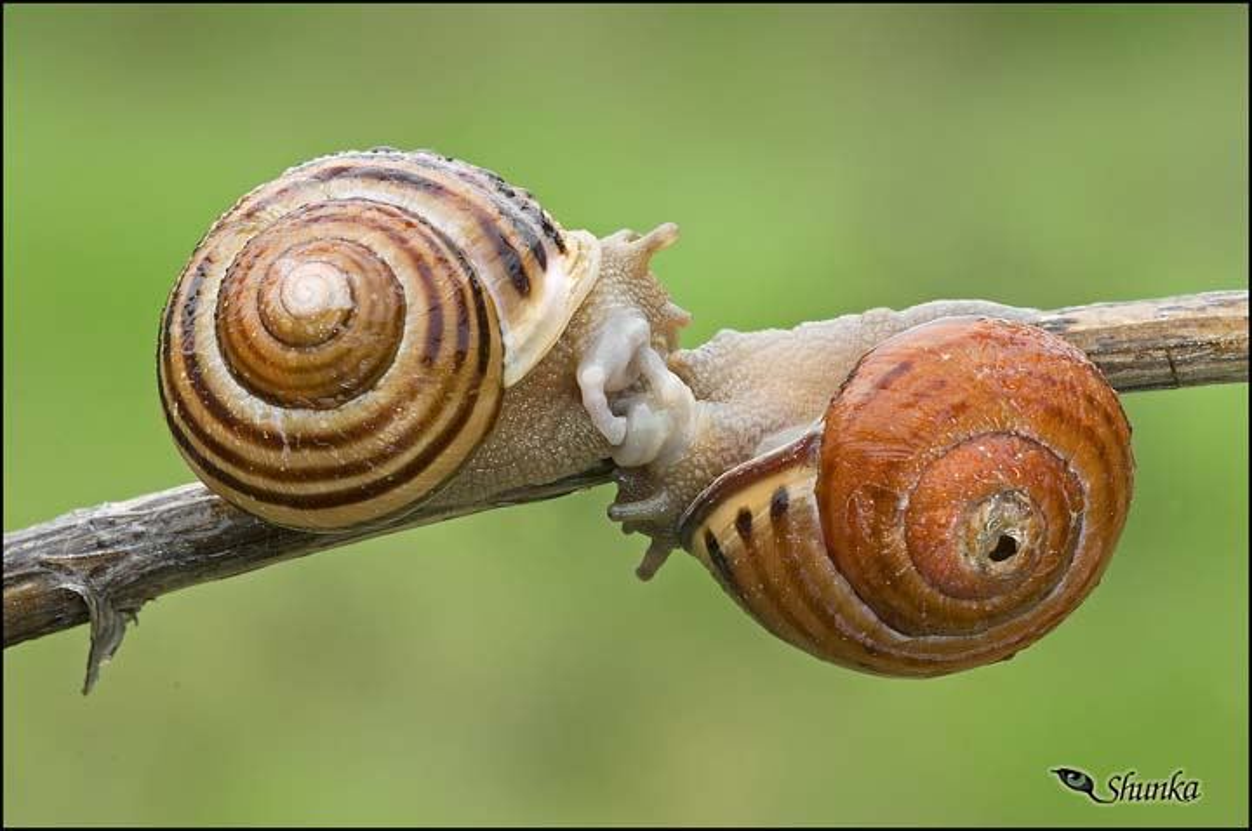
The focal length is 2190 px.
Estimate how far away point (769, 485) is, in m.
0.11
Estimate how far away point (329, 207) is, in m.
0.11
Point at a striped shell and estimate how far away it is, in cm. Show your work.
Pixel: (929, 503)
Endpoints: (731, 593), (1124, 416)
Size in the image = √((1124 − 731)² + (593 − 416)²) = 431 px
True size ≈ 2.1 cm
Depth = focal length × true size ÷ size in the image = 2190 × 2.1 ÷ 431 = 10.7 cm
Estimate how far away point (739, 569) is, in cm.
11.4
